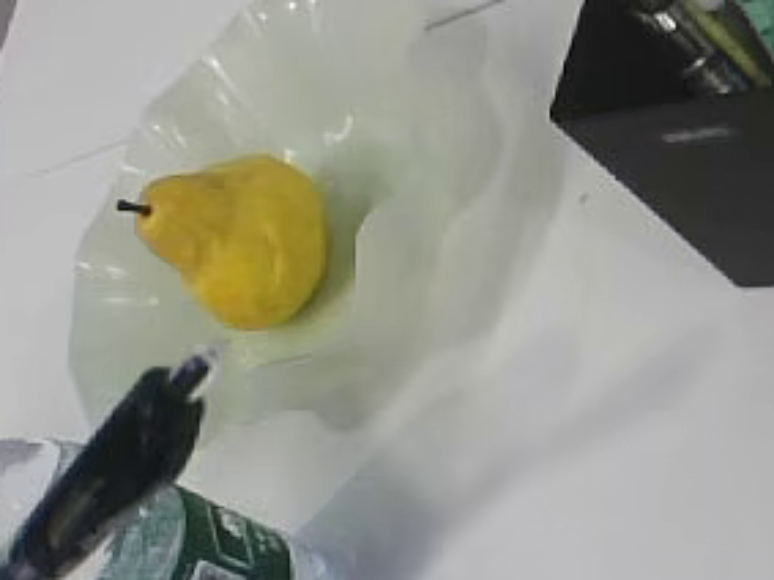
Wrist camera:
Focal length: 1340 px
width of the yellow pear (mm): 68
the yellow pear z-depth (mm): 550
